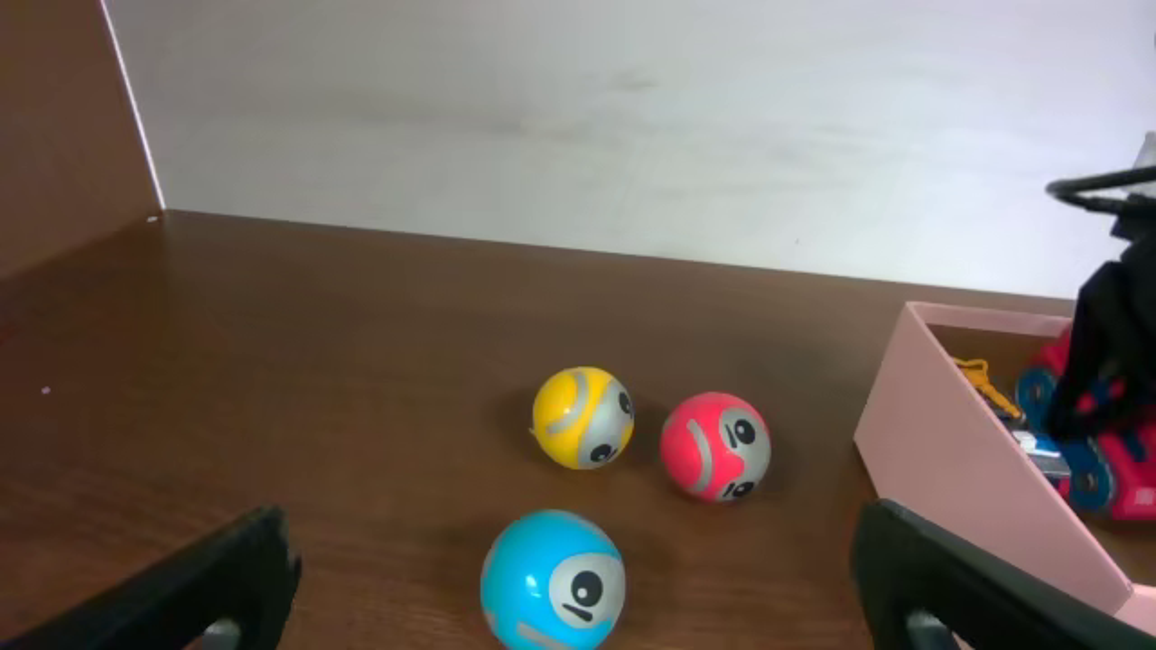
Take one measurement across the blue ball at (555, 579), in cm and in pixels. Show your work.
Physical size ≈ 5.6 cm
Edges: (481, 579), (624, 579)
Size in the image = 624 - 481 = 143 px
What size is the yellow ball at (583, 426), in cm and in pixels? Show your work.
Physical size ≈ 5.7 cm
Edges: (583, 367), (583, 468)
Size in the image = 468 - 367 = 101 px
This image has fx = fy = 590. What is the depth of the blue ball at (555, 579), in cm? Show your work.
Distance from the camera = focal length · physical size / size in the image = 590 · 5.6 / 143 = 23.1 cm
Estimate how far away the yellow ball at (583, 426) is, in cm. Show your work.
Distance from the camera = focal length · physical size / size in the image = 590 · 5.7 / 101 = 33.3 cm
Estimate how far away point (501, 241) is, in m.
0.661
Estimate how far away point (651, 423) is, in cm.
39.1
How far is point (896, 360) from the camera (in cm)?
33.6
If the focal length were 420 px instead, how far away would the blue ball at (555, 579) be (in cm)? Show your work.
Distance from the camera = focal length · physical size / size in the image = 420 · 5.6 / 143 = 16.4 cm
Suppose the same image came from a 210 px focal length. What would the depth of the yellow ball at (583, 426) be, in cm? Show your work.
Distance from the camera = focal length · physical size / size in the image = 210 · 5.7 / 101 = 11.9 cm
